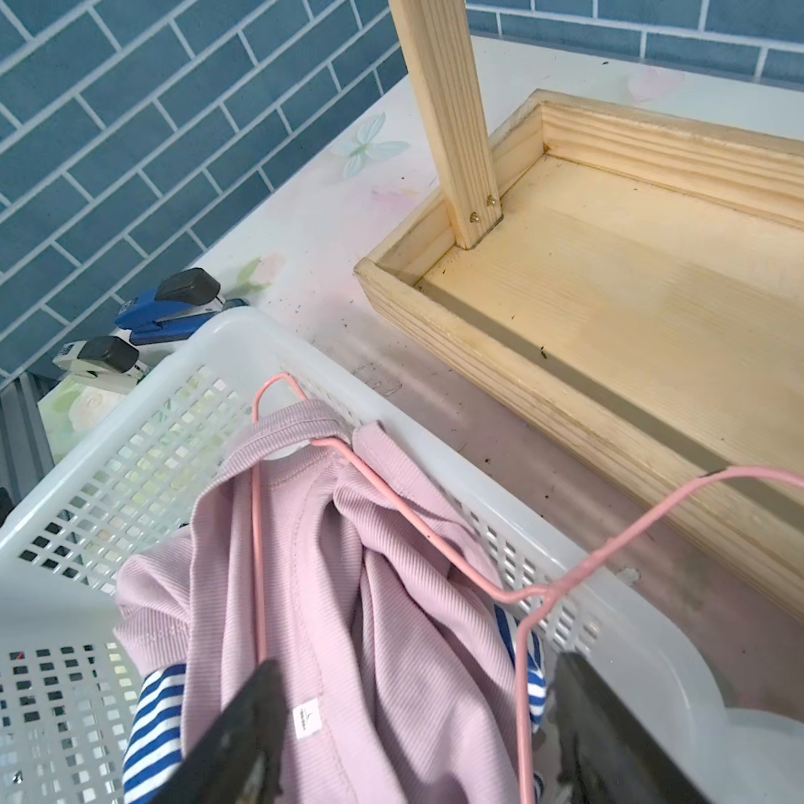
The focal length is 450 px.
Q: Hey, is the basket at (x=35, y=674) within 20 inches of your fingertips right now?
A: yes
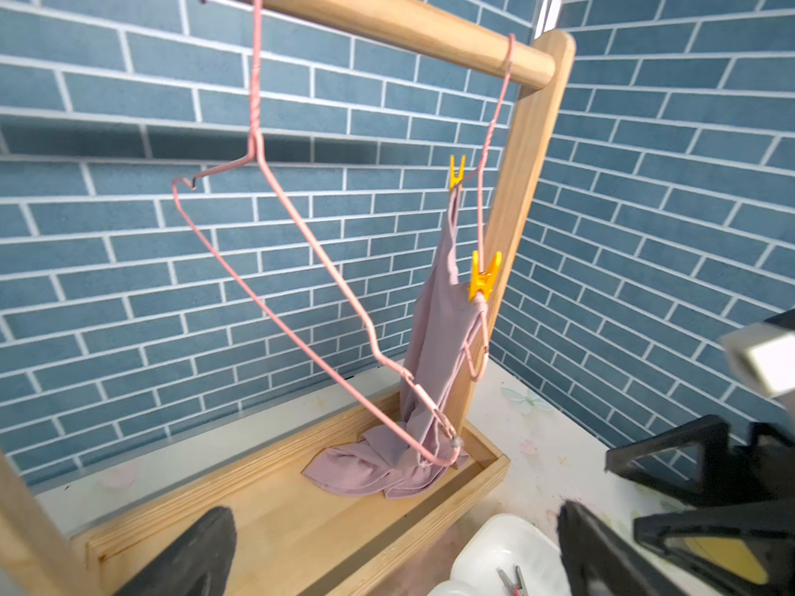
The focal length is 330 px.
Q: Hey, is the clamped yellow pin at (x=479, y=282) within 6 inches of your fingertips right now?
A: no
